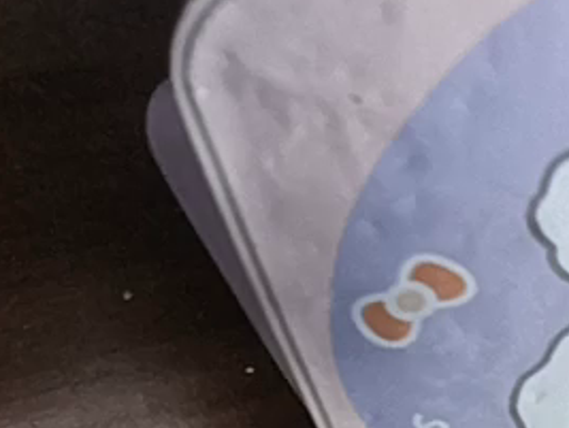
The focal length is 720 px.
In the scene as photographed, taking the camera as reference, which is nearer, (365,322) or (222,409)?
(365,322)

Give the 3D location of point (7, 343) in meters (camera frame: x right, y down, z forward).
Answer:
(-0.081, 0.038, 0.197)

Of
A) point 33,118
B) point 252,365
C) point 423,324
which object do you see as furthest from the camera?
point 252,365

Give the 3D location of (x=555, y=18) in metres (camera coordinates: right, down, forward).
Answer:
(0.040, -0.029, 0.098)

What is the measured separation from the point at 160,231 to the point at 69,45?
0.216 feet

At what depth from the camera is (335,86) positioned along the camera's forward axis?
109 mm

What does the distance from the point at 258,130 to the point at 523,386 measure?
0.257 ft

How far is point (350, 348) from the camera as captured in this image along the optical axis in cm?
14.1

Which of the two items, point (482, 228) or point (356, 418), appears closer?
point (482, 228)

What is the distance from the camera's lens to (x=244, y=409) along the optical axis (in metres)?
0.232

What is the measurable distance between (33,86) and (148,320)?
0.264 ft

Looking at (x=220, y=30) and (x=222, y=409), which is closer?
(x=220, y=30)

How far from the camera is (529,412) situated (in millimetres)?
147

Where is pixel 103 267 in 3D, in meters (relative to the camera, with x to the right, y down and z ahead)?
(-0.055, 0.017, 0.215)

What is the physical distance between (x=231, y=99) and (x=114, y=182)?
0.380 ft

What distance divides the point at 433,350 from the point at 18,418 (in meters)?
0.126

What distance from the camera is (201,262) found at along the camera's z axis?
0.231 metres

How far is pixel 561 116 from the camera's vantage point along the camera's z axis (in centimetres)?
10.7

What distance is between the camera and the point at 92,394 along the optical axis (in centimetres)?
20.8

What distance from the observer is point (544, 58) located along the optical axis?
10.2 centimetres

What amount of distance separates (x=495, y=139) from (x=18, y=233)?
14.6 cm

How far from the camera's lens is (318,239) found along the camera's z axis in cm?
12.7

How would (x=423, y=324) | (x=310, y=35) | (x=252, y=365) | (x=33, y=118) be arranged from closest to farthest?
(x=310, y=35)
(x=423, y=324)
(x=33, y=118)
(x=252, y=365)
